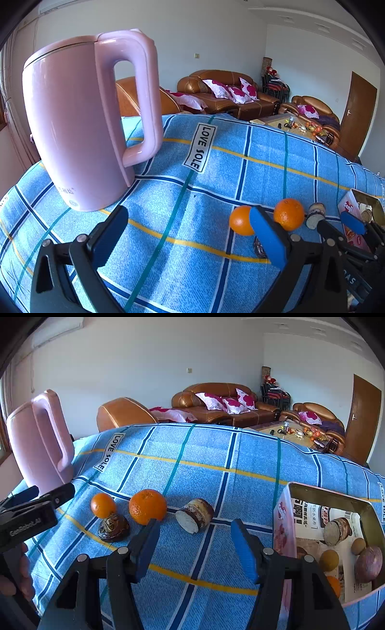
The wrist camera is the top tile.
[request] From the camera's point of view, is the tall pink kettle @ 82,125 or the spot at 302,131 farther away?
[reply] The spot at 302,131.
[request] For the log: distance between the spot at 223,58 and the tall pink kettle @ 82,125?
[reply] 311.9 cm.
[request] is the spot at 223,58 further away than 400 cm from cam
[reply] No.
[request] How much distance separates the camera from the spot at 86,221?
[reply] 15.5 cm.
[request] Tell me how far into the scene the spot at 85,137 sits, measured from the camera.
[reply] 12.6 cm.
